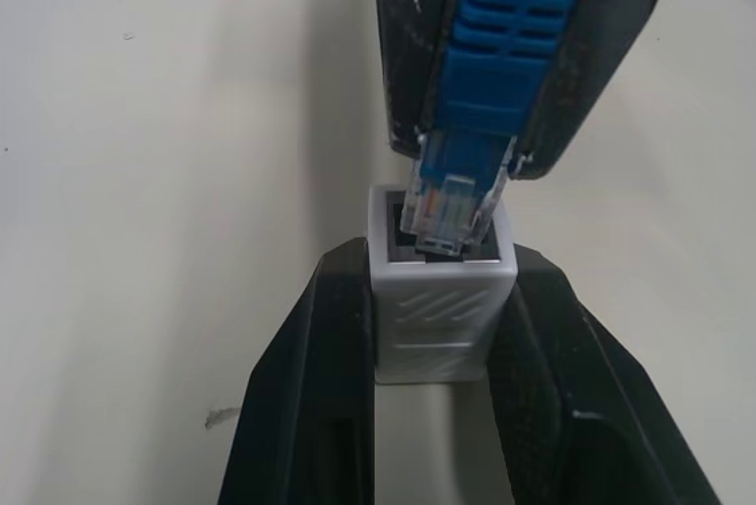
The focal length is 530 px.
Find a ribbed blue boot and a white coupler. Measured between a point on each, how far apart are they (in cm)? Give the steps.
Ribbed blue boot: pixel (502, 31), depth ≈ 5.5 cm
White coupler: pixel (439, 318), depth ≈ 7.8 cm
Difference across the image ≈ 3.5 cm
Depth difference = 7.8 - 5.5 = 2.3 cm
Distance = sqrt(difference across the image^2 + depth difference^2) = sqrt(3.5^2 + 2.3^2) = 4.2 cm
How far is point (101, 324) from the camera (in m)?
0.096
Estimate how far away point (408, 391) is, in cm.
9.2
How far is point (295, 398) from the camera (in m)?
0.061
